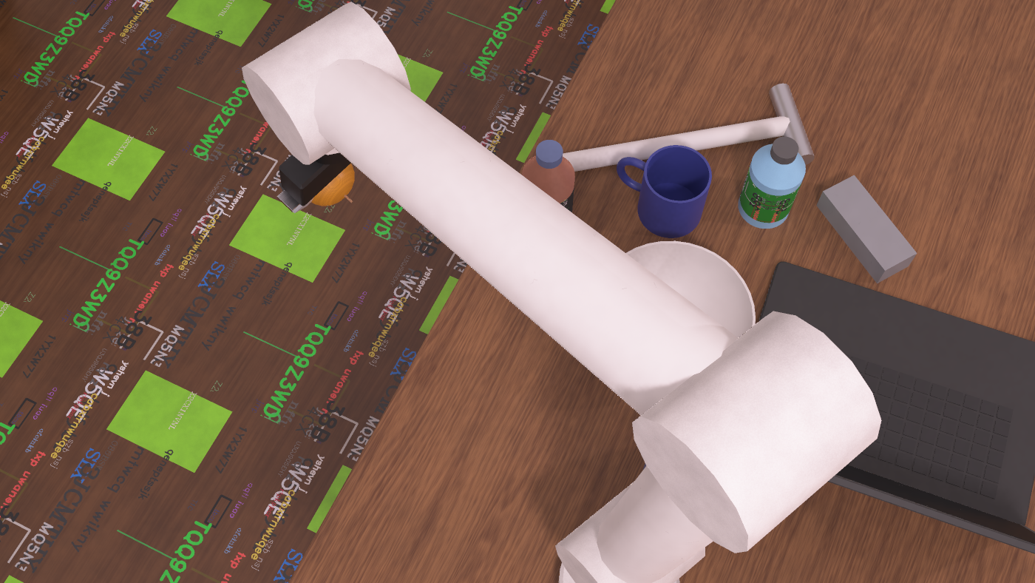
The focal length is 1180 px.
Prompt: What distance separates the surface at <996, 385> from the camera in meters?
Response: 1.35

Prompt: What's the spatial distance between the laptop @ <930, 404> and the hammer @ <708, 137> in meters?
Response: 0.42

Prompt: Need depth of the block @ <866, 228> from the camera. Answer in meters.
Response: 1.42

